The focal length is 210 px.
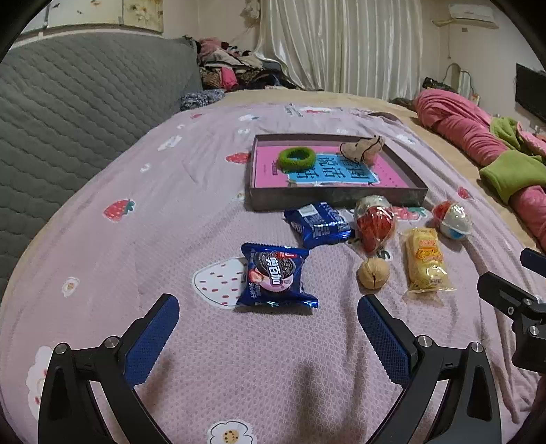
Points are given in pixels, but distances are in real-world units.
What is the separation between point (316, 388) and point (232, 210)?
0.243 m

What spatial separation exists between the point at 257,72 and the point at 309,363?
2.075m

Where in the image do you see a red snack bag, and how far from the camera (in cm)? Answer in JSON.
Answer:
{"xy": [373, 222], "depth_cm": 21.9}

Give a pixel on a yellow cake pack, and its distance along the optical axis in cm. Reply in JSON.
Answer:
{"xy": [425, 259], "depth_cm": 18.2}

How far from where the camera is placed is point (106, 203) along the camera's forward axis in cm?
31.0

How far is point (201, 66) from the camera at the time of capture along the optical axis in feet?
4.649

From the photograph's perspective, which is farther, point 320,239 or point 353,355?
point 320,239

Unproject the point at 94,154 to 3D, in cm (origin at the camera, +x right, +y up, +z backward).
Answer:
(-54.4, 21.6, -46.2)

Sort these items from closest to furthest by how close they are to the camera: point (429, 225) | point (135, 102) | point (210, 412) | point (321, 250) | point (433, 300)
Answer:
1. point (210, 412)
2. point (433, 300)
3. point (321, 250)
4. point (429, 225)
5. point (135, 102)

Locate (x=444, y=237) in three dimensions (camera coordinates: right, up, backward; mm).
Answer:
(252, -19, -239)

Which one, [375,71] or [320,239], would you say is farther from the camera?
[375,71]

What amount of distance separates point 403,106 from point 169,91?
1.727 metres

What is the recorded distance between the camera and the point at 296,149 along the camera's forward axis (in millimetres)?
423

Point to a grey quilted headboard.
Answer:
(66,117)

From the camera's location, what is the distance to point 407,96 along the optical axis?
7.376ft

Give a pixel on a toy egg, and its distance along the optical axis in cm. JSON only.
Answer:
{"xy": [453, 219], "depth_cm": 21.9}

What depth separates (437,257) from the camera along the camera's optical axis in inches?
7.01

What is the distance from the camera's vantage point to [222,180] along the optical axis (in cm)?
36.3

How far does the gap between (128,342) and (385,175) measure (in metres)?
0.448

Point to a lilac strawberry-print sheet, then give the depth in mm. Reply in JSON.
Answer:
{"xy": [135, 238], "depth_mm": 248}

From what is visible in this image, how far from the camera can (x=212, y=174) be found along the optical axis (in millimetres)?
378

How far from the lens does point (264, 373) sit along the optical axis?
13.5cm

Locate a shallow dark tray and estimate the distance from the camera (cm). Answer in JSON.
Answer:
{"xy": [337, 198], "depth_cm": 30.4}
